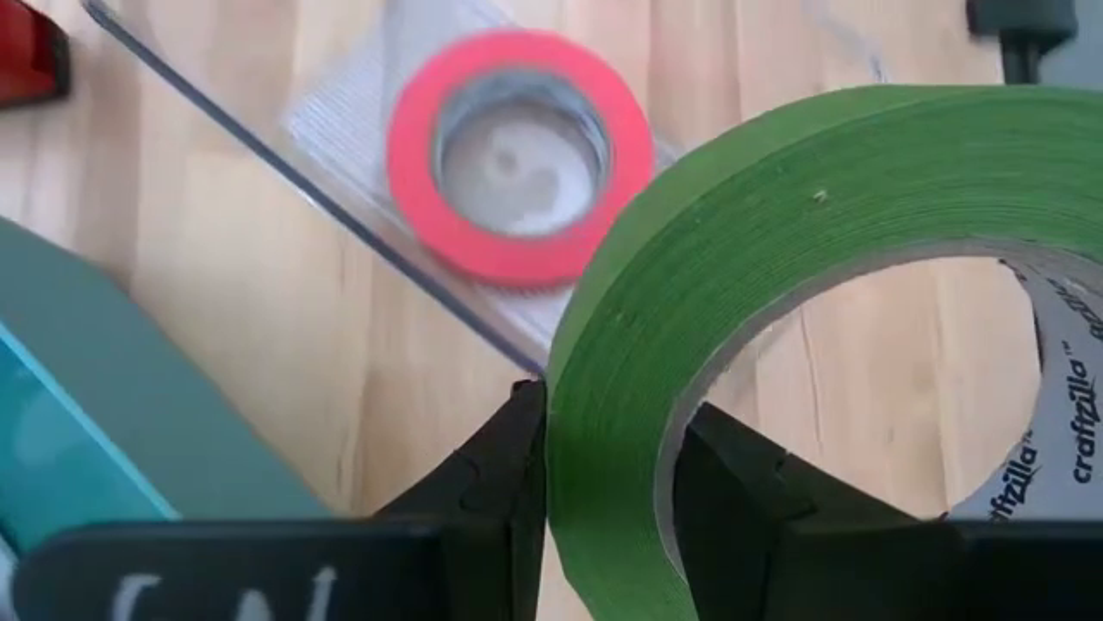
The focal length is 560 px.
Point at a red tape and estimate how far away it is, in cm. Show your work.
Position in the image: (510, 261)
Endpoints: (437, 256), (589, 50)
Apparent size = sqrt((589 - 437)^2 + (256 - 50)^2) = 256 px
Real size ≈ 11.8 cm
Distance = focal length * real size / apparent size = 560 * 11.8 / 256 = 25.8 cm
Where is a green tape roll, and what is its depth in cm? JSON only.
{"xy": [883, 175], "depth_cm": 7.3}
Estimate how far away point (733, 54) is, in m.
0.294
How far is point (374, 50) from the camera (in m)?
0.282
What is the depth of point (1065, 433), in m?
0.110
